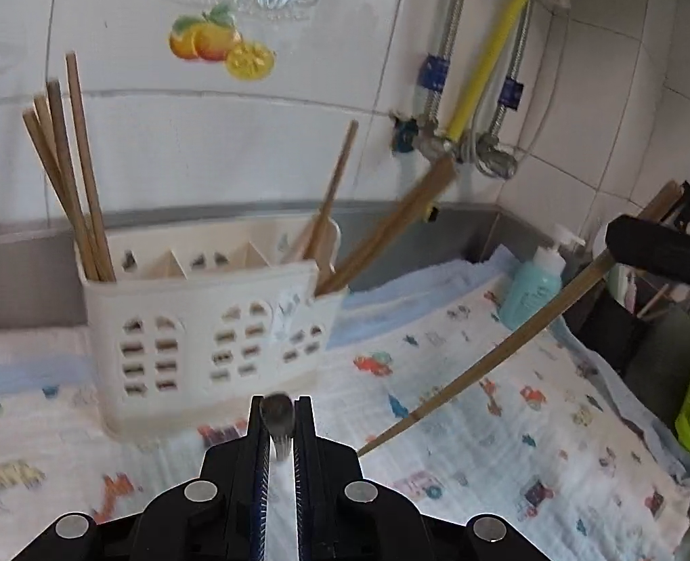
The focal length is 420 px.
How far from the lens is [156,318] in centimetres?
22.4

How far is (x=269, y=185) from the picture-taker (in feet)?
1.362

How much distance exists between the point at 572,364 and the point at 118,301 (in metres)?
0.574

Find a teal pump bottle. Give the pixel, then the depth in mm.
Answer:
(536,286), 532 mm

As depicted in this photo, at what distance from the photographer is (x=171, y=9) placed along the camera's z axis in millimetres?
262

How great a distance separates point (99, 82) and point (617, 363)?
2.348 feet

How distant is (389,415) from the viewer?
366 millimetres

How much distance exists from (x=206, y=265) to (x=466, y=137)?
15.79 inches

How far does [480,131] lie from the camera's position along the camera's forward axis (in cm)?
52.5

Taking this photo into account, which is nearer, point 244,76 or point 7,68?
point 7,68

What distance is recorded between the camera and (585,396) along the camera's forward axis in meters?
0.474

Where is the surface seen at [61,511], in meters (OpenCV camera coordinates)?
(-0.181, 0.152, 0.195)

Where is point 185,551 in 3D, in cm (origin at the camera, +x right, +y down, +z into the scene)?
(-2.6, 4.6, 5.6)

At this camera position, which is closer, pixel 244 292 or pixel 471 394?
pixel 244 292

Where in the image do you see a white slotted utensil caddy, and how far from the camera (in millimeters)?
(211, 333), 255 millimeters

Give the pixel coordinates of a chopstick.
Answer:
(515, 341)

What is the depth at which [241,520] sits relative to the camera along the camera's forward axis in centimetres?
6.9

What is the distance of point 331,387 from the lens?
0.378m

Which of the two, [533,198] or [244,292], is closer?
[244,292]

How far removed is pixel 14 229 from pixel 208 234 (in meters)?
0.173
